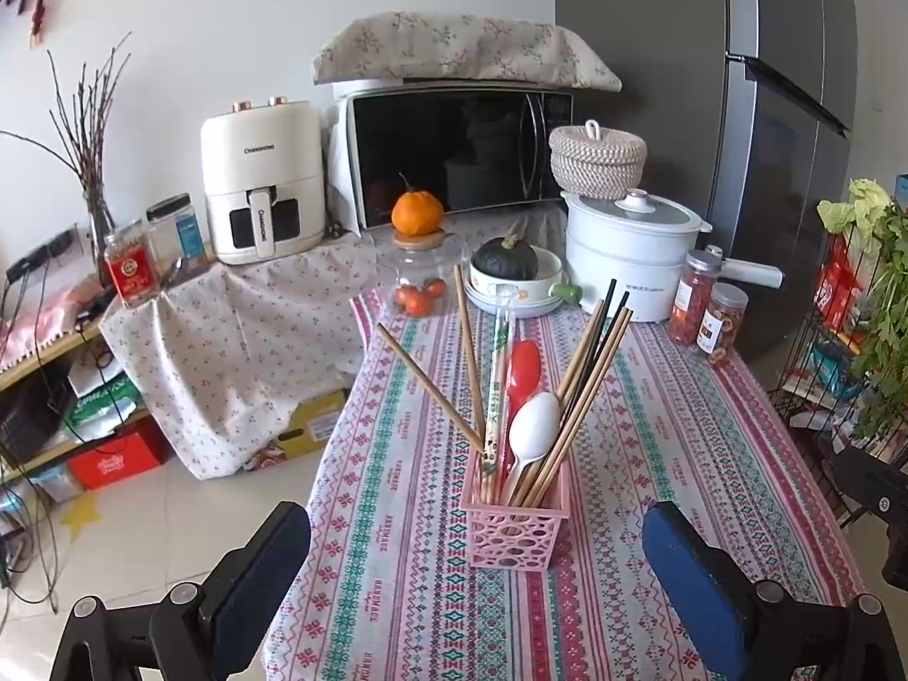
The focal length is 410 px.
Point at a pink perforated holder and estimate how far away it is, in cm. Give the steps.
Pixel: (504, 536)
Endpoints: (461, 507), (570, 513)
Apparent span = √((570 − 461)² + (513 − 507)²) = 109 px
Real span ≈ 7.7 cm
Distance = focal length × real span / apparent span = 410 × 7.7 / 109 = 29.0 cm
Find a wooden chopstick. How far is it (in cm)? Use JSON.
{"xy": [441, 400], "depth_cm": 29.4}
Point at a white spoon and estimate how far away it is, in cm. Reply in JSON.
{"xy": [533, 431], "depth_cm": 30.4}
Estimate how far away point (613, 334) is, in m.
0.279
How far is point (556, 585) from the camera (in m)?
0.327
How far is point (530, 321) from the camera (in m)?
0.660
